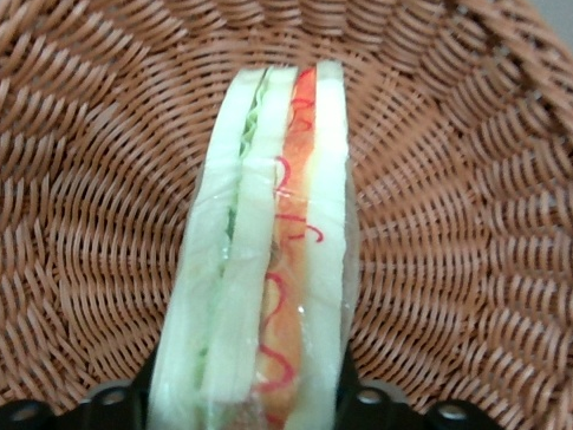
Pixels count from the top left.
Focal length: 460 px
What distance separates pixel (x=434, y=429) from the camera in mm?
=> About 107 millimetres
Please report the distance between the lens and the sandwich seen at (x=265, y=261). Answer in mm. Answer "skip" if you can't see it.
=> About 139 millimetres
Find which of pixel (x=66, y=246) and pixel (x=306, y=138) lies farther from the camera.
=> Pixel (x=66, y=246)
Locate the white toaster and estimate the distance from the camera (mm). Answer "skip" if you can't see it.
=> skip
